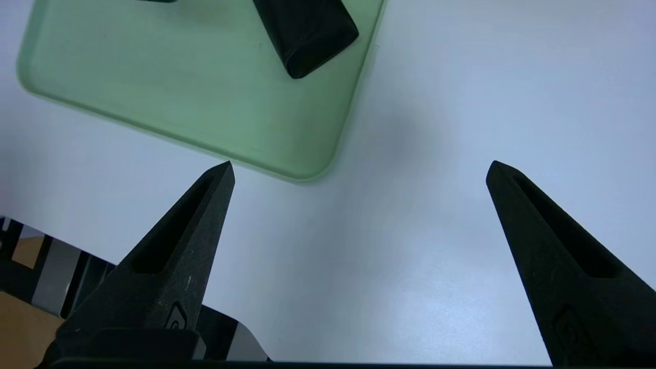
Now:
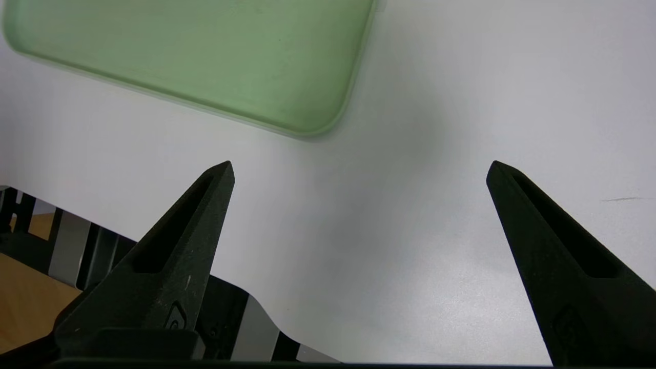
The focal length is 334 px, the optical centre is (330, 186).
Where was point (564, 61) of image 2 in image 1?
[521, 125]
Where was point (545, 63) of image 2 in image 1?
[506, 126]
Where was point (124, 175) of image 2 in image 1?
[125, 210]
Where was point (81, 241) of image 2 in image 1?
[69, 270]
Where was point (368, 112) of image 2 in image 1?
[356, 161]
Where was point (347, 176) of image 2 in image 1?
[336, 217]
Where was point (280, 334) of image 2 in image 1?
[268, 358]
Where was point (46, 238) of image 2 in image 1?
[31, 266]
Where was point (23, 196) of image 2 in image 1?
[11, 222]
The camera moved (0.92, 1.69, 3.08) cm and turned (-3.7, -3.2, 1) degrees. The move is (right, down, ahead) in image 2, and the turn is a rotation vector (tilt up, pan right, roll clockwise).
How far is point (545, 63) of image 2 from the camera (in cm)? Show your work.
Same point in image 1: (506, 126)
Lens distortion: small
Without the rotation = (506, 126) rotated by (3.7, 3.2, -1) degrees = (532, 98)
Parallax in y = 98 − 63 = 35 px
Pixels from centre = 98 − 186 = -88 px
Depth = (focal length × move down − pixels from centre × move ahead) / parallax = (334 × 1.69 − (-88) × 3.08) / 35 = (564.46 − (-271.04)) / 35 = 835.5 / 35 = 23.9 cm
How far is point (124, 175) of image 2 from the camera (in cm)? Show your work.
Same point in image 1: (125, 210)
Lens distortion: small
Without the rotation = (125, 210) rotated by (3.7, 3.2, -1) degrees = (151, 191)
Parallax in x = 151 − 124 = 27 px
Pixels from centre = 151 − 330 = -179 px
Depth = (focal length × move right − pixels from centre × move ahead) / parallax = (334 × 0.92 − (-179) × 3.08) / 27 = (307.28 − (-551.32)) / 27 = 858.6 / 27 = 31.8 cm
